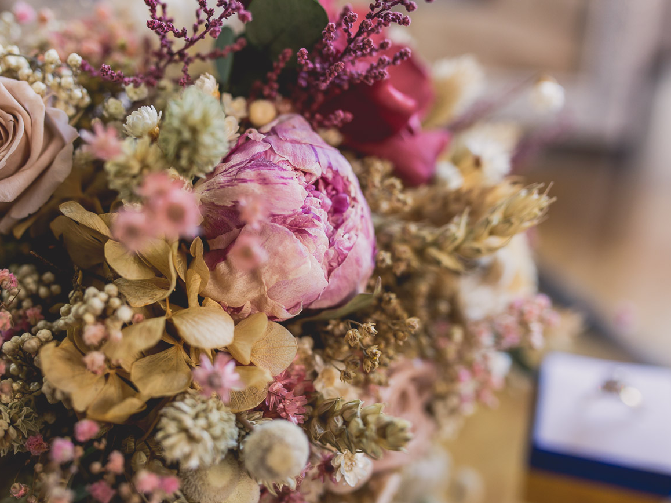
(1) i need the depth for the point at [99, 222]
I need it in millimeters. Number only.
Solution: 197
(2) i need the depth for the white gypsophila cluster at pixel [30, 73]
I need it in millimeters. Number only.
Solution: 222
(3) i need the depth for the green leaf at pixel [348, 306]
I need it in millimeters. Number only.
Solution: 220
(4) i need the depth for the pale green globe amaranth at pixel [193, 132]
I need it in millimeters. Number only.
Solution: 173
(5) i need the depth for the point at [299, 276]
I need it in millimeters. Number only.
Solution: 193
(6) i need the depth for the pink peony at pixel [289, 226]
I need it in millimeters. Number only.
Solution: 197
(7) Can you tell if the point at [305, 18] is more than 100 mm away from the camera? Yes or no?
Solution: yes
